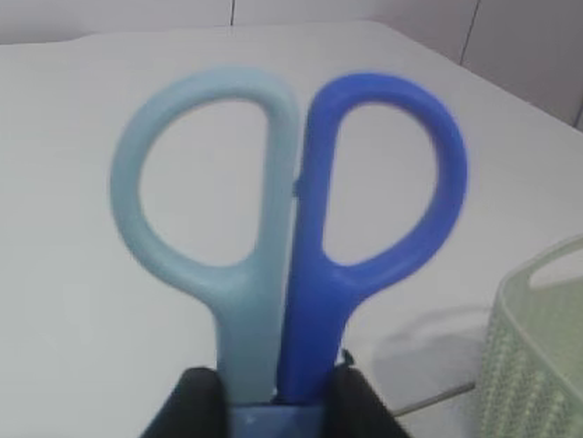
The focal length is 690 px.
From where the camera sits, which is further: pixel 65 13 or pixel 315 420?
pixel 65 13

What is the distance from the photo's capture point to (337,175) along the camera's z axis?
56.9 cm

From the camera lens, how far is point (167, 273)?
0.343ft

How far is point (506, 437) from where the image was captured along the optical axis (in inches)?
11.80

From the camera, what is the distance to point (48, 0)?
739mm

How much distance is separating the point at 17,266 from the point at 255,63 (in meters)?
0.42

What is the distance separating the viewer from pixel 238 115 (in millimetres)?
639

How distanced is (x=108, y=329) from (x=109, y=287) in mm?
37

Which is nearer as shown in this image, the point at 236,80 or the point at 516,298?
the point at 236,80

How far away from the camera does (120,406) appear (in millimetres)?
335

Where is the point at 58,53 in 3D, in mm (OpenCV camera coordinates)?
(-241, -170, 708)

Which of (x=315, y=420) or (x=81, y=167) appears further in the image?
(x=81, y=167)

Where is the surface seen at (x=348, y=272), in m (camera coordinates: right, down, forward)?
(0.009, 0.008, 0.110)

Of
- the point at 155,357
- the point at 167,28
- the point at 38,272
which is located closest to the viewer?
the point at 155,357

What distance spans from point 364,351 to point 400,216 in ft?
0.52

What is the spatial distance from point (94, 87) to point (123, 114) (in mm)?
63

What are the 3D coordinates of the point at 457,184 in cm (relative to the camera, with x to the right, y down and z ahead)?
(2.6, -0.5, 10.9)

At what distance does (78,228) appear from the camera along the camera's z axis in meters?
0.45

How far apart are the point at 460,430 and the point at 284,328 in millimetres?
275

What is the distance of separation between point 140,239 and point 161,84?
0.60m

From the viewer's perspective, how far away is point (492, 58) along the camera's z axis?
1099 millimetres

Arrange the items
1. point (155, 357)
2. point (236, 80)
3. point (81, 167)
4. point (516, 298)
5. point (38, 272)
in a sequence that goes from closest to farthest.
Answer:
point (236, 80), point (516, 298), point (155, 357), point (38, 272), point (81, 167)

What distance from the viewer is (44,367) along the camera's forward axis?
0.35 meters
